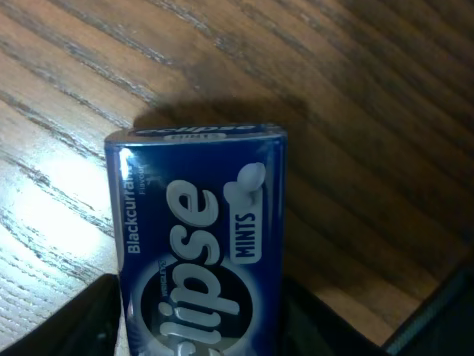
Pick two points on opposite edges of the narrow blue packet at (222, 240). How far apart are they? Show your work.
True span ≈ 3.8 cm
Endpoints: (116, 240), (282, 240)
Span in pixels = 282 - 116 = 166 px
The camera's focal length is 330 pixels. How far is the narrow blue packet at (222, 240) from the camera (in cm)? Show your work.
Distance = focal length × true span / span in pixels = 330 × 3.8 / 166 = 7.6 cm
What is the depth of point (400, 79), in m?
0.083
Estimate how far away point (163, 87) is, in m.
0.086
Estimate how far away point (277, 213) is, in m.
0.072
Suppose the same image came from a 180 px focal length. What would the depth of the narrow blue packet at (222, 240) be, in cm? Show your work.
Distance = focal length × true span / span in pixels = 180 × 3.8 / 166 = 4.1 cm
